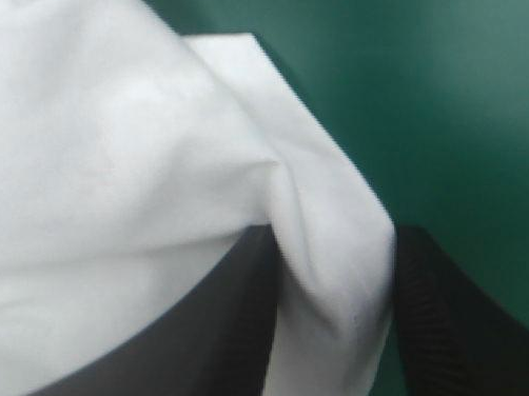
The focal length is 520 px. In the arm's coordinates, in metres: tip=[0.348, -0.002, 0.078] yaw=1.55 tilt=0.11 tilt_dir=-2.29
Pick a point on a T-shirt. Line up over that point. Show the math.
T-shirt: at (121, 162)
Spot straight below the gripper: (336, 264)
Gap right in the image ≈ -0.046 m
Gap up in the image ≈ 0.025 m
Image right, in the arm's axes = (cos(yaw), sin(yaw)) = (cos(1.55), sin(1.55)) = (0.021, 1.000)
Image up, in the arm's axes = (-sin(yaw), cos(yaw)) = (-1.000, 0.021)
Move = gap right · image right + gap up · image up = -0.046 · (0.021, 1.000) + 0.025 · (-1.000, 0.021) = (-0.026, -0.045) m
Goal = tip + move = (0.348, -0.002) + (-0.026, -0.045) = (0.322, -0.047) m
Distance to move = √((-0.026)² + (-0.045)²) = 0.052 m
Lined up before moving (within 0.02 m)? 0.052 ≥ 0.02, so no
